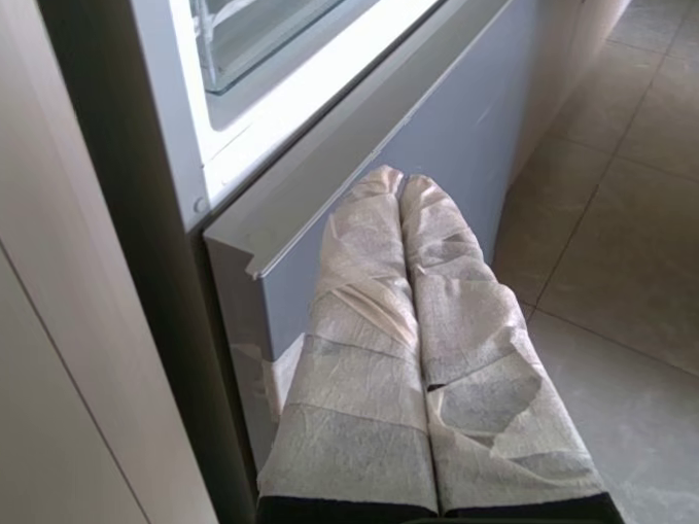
Query: Judging by depth only, is the spot at (564, 63) nearer to the viewer than the spot at (75, 417)? Reply YES or NO.
Result: NO.
Query: How far back from the lens is the spot at (551, 237) (centimeters)? Tell me briefly.
Result: The range from the camera to the spot at (551, 237) is 159.8 cm.
Query: camera to the spot at (183, 379) distance pls
In centimeters, please. Tell me briefly.
Result: Looking through the camera, the spot at (183, 379) is about 60.9 cm away.
Query: I wonder if the spot at (145, 384) is further away from the camera than the spot at (626, 57). Reply YES or NO.
Result: NO.
Query: From where this photo was taken, how far away is the spot at (125, 319) (centimeters)? Tell me briefly.
Result: The z-distance from the camera to the spot at (125, 319) is 47.2 cm.
